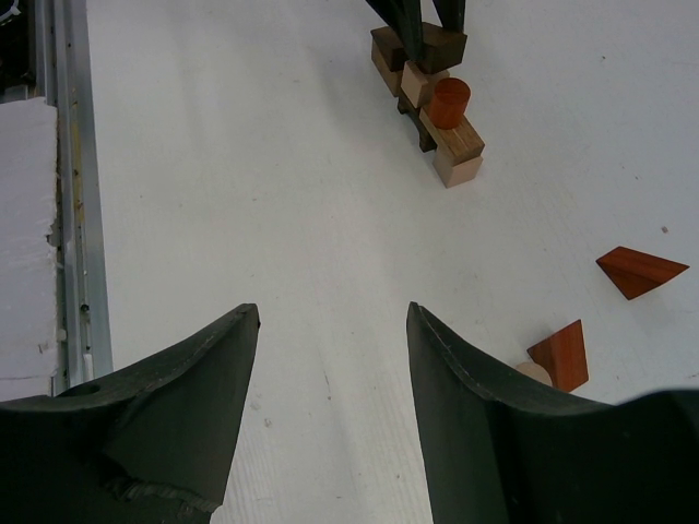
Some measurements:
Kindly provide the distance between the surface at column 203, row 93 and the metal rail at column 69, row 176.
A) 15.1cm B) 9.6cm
A
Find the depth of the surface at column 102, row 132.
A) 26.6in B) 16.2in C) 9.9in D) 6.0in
B
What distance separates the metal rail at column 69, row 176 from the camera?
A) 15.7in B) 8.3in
A
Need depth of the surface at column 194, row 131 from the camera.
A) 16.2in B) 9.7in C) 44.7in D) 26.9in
A
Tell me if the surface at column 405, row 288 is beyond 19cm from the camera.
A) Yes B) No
A
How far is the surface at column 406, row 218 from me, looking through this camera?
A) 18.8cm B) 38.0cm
B
